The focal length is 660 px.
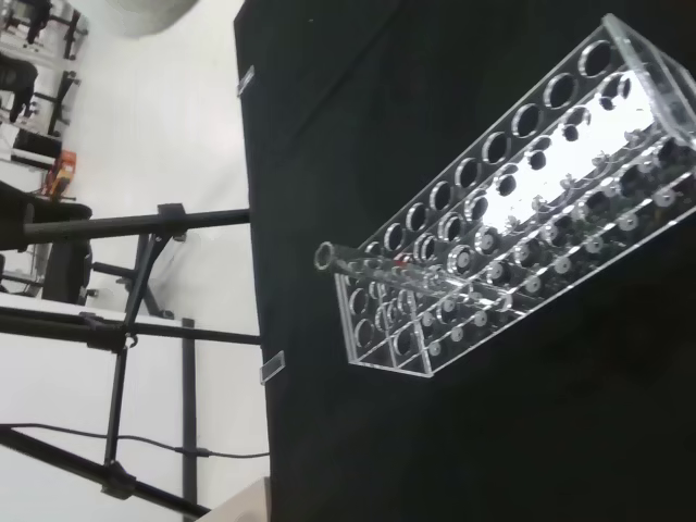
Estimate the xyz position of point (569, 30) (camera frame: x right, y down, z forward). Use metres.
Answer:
(0.147, -0.156, 0.452)

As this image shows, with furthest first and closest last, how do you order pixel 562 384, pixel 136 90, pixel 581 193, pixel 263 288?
pixel 136 90 > pixel 263 288 > pixel 562 384 > pixel 581 193

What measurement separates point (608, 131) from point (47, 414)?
218.2 centimetres

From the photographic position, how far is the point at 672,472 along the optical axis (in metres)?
0.33

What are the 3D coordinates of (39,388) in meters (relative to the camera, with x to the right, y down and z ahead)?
(-1.007, 0.412, 2.166)

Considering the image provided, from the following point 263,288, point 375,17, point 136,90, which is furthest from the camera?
point 136,90

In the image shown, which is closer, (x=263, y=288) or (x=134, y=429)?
(x=263, y=288)

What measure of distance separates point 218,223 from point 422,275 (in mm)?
485

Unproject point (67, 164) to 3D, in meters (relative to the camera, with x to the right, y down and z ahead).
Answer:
(-2.189, -0.751, 5.176)

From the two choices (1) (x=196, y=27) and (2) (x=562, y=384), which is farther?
(1) (x=196, y=27)

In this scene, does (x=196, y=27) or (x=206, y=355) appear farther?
(x=196, y=27)

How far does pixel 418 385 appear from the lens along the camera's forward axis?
1.620 ft

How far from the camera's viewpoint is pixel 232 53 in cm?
301.4

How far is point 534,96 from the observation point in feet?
1.22

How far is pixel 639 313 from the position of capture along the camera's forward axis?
36.5 cm

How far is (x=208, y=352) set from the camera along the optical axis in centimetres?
250.4

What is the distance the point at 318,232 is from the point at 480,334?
252 millimetres

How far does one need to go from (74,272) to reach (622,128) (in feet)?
9.06

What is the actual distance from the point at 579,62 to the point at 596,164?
0.06m

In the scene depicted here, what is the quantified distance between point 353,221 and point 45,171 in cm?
556.4

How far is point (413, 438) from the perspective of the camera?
48.4 cm

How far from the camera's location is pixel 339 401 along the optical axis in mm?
568

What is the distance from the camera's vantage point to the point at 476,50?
52.6 centimetres
